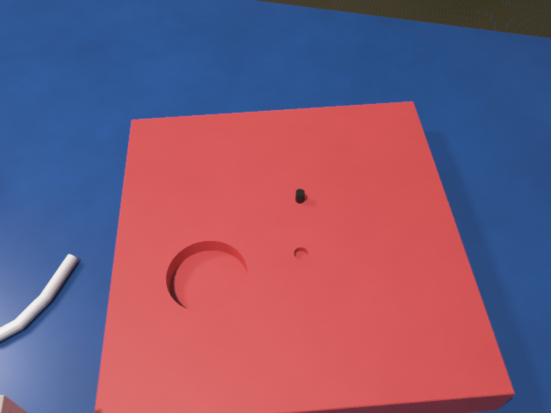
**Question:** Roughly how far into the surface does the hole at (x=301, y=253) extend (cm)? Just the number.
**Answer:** 0.4

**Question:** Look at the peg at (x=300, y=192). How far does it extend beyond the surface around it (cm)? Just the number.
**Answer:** 0.8

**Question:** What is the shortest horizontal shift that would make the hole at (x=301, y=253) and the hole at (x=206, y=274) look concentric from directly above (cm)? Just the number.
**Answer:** 5.3

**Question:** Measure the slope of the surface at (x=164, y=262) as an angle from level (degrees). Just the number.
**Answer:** 1

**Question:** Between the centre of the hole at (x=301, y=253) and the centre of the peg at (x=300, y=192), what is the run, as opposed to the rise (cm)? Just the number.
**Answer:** 3.7

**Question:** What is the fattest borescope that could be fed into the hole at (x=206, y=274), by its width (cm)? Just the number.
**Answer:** 4.4

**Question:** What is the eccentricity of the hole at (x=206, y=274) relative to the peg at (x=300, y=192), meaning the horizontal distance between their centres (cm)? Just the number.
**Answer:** 7.2

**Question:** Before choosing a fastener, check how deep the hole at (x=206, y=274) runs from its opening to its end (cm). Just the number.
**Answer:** 1.0

